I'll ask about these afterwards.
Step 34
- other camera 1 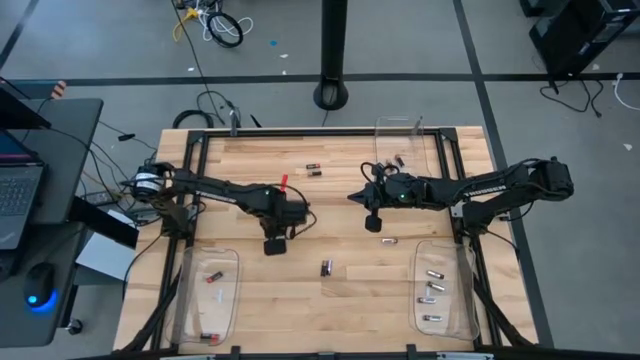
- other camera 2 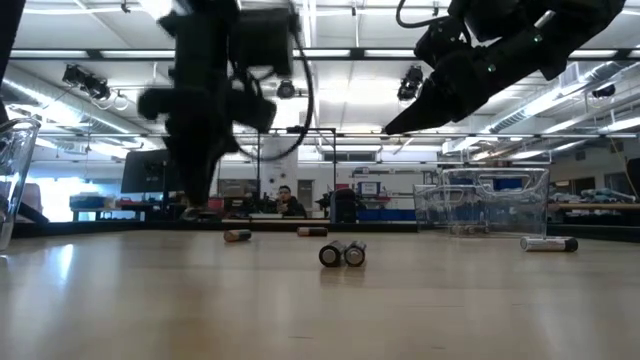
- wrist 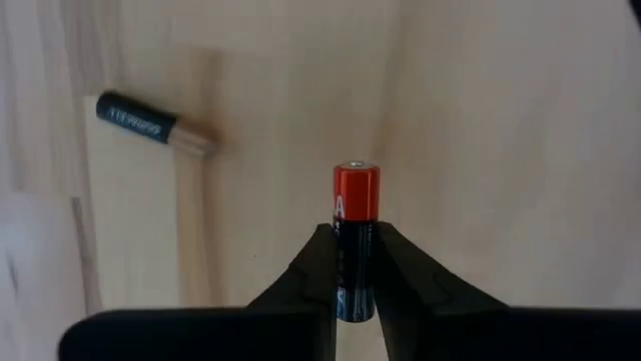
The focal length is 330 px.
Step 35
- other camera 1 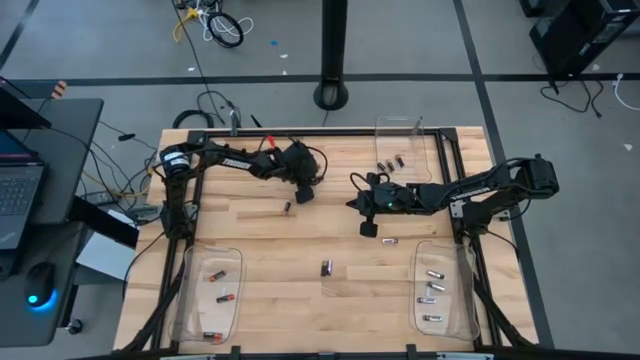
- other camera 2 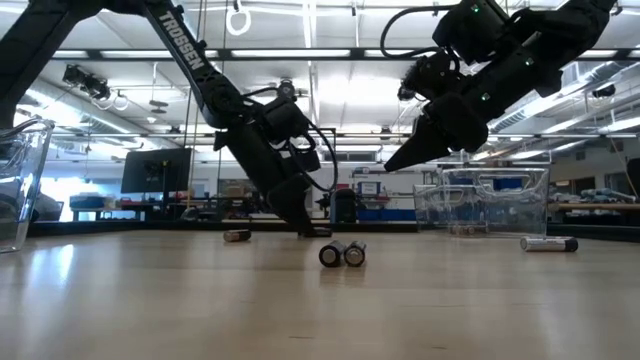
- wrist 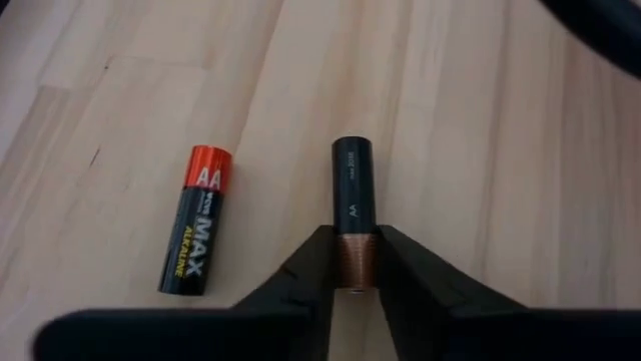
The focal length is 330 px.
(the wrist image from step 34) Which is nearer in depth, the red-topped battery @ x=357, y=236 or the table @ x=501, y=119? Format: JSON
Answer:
{"answer": "red-topped battery"}
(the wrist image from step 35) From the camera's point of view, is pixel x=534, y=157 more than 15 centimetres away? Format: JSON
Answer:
{"answer": false}
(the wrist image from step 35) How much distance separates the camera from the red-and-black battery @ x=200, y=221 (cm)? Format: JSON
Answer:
{"answer_cm": 9.1}
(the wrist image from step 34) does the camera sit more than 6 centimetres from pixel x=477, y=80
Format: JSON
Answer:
{"answer": true}
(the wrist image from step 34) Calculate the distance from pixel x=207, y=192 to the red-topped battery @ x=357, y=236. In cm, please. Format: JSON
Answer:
{"answer_cm": 9.2}
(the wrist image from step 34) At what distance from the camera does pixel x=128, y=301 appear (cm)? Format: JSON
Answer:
{"answer_cm": 17.7}
